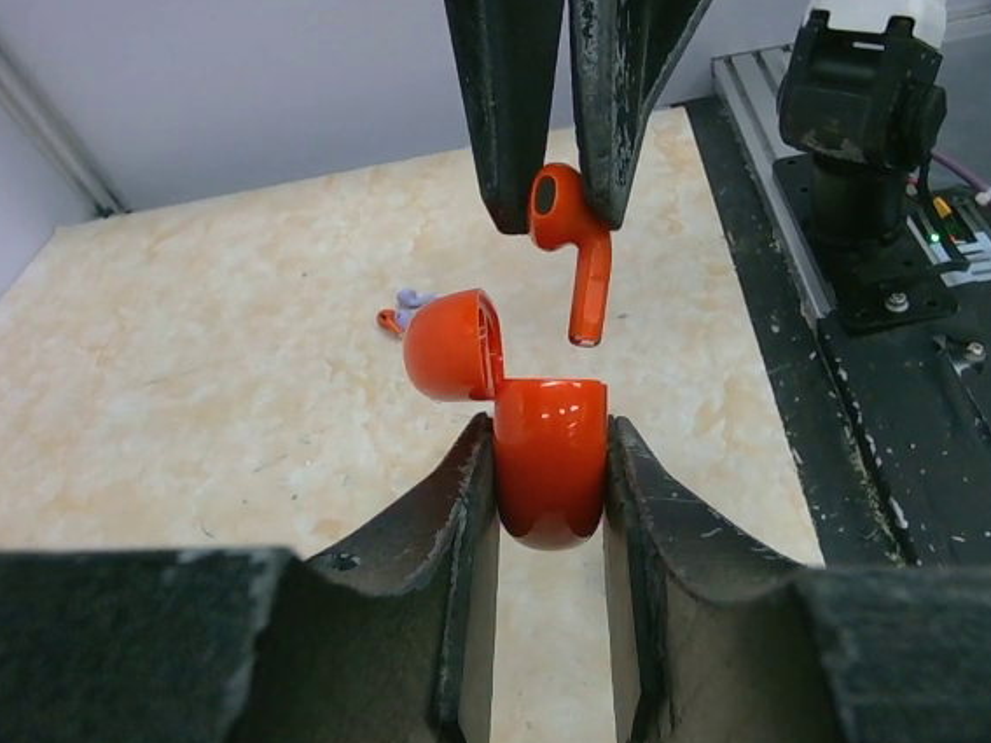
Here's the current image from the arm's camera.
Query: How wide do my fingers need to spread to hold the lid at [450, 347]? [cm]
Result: Around 2 centimetres across.
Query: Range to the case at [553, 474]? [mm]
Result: About 113 millimetres.
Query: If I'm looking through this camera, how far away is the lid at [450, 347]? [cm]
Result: 12 centimetres.
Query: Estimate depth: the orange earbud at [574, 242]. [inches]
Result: Depth: 5 inches.
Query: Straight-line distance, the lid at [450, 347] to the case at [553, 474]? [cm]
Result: Around 3 centimetres.
